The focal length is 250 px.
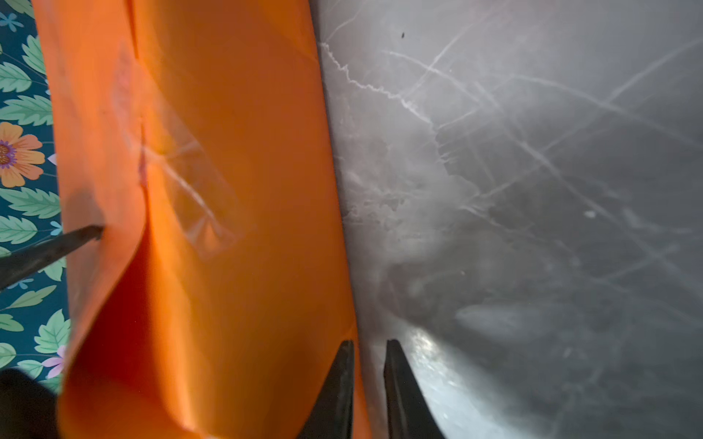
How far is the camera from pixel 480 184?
0.310 feet

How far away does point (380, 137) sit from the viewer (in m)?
0.116

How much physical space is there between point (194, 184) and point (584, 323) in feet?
0.421

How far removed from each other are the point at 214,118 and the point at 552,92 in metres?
0.111

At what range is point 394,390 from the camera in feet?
0.261

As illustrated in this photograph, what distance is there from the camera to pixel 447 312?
10.3cm

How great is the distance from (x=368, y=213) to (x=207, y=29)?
8.7 centimetres

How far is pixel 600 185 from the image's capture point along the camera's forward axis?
77 mm

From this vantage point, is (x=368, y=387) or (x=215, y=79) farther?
(x=368, y=387)

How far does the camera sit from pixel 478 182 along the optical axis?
0.312 ft

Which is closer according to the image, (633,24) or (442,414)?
(633,24)

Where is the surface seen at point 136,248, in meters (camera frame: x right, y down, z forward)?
(-0.068, 0.010, 0.071)

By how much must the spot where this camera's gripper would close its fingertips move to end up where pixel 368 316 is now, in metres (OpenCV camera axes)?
(0.001, -0.001, 0.029)

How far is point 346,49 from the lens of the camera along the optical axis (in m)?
0.124

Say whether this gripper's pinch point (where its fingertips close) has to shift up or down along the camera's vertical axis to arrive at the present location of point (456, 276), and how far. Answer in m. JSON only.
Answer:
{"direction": "up", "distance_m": 0.026}

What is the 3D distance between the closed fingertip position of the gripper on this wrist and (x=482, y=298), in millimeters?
49

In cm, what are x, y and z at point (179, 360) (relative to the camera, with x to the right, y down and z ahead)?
(-5.1, 3.8, 6.6)

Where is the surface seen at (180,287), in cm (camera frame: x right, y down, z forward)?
(-5.2, 1.9, 6.7)

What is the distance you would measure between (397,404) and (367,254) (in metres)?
0.060

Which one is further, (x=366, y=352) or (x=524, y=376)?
(x=366, y=352)

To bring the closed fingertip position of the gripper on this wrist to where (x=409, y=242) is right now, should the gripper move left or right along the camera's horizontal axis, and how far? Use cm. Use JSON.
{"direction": "right", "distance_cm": 2.0}

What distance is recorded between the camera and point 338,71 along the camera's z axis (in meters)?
0.127

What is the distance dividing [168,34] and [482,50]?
104 mm

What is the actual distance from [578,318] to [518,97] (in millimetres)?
73

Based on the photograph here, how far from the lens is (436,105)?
0.102 metres
